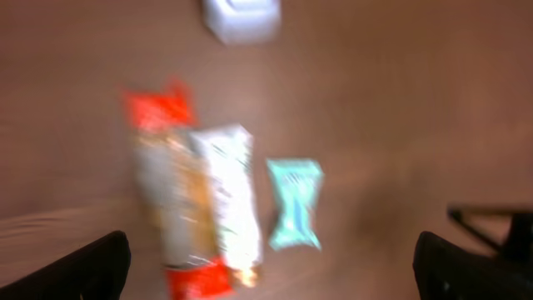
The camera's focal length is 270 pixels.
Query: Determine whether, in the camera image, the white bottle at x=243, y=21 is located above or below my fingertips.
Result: above
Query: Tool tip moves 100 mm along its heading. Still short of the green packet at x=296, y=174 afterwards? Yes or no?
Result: yes
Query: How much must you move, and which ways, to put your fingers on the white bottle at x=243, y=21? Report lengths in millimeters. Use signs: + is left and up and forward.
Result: (36, 69, 377)
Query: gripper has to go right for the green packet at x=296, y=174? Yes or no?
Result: yes
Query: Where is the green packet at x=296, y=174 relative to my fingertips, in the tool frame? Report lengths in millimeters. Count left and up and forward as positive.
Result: (-44, -140, 281)
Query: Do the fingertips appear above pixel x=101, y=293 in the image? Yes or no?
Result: yes
